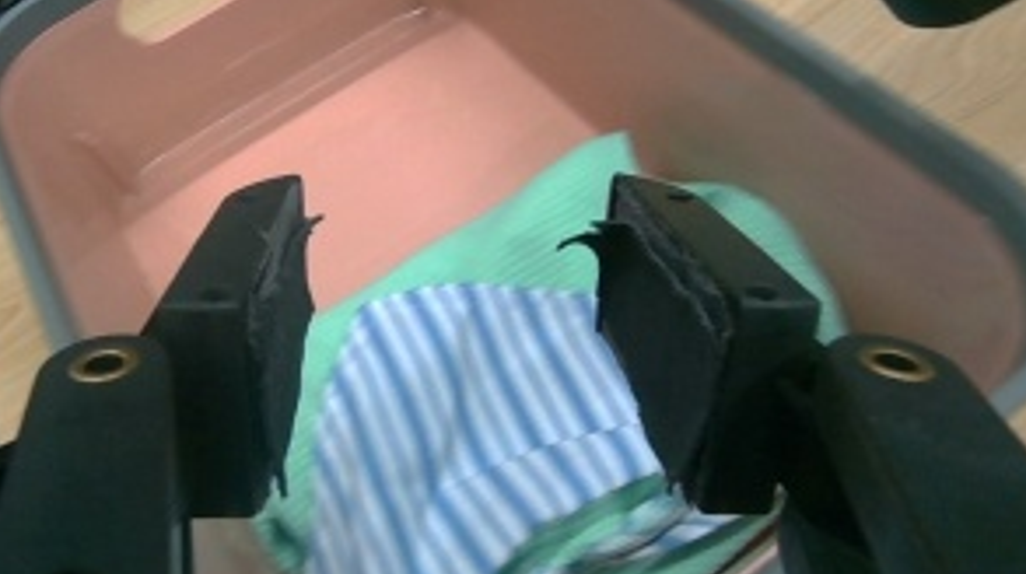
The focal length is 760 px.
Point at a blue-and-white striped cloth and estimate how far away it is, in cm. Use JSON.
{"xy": [477, 435], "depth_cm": 21.7}
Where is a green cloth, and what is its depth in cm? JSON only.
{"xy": [502, 253], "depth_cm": 24.0}
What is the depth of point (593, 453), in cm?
19.9
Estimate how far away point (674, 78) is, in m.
0.234
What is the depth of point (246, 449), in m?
0.081
